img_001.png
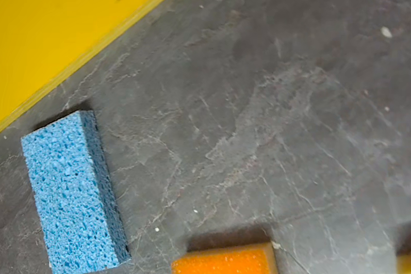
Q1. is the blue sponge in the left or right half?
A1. Left

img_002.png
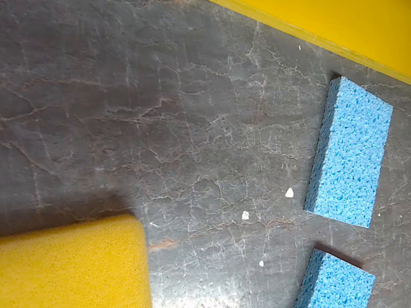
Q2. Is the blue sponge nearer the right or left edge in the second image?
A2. Right

